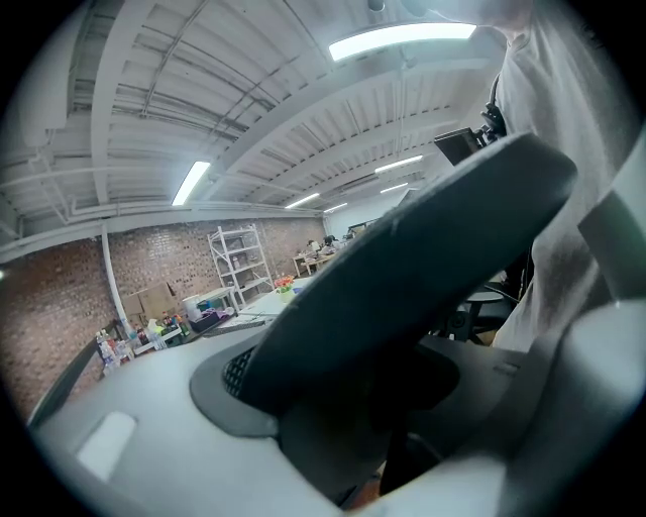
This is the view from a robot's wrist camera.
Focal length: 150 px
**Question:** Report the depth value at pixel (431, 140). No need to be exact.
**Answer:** 10 feet

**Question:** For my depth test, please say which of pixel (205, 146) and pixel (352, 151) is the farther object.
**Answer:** Pixel (352, 151)

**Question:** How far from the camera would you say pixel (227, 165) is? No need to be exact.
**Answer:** 6 feet

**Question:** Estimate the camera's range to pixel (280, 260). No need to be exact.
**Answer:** 16 feet

